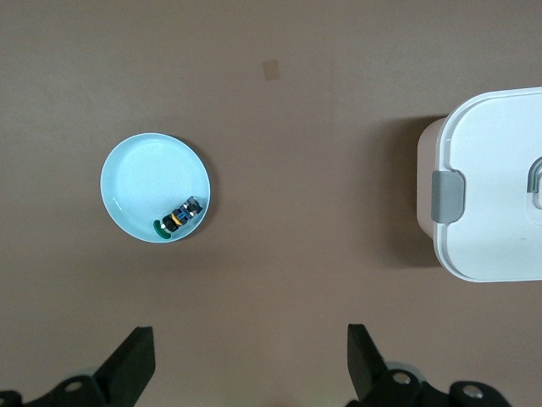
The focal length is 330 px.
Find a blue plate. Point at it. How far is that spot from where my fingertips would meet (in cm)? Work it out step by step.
Where the fingertips would meet: pixel (253, 331), depth: about 16.4 cm
Blue plate: pixel (135, 182), depth: about 56.2 cm
Forward = object depth - fingertip depth = 56.2 - 16.4 = 39.8 cm
Right of the fingertips: about -22.6 cm
Down from the fingertips: about -10.4 cm
Straight-line distance = sqrt(forward^2 + right^2 + down^2) = sqrt(39.8^2 + (-22.6)^2 + (-10.4)^2) = 46.9 cm
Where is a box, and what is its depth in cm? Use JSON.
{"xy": [488, 196], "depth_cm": 40.6}
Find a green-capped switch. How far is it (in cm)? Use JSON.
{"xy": [181, 218], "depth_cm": 53.2}
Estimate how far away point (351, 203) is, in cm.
55.7
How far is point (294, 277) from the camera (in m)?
0.59
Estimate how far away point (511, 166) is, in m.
0.40
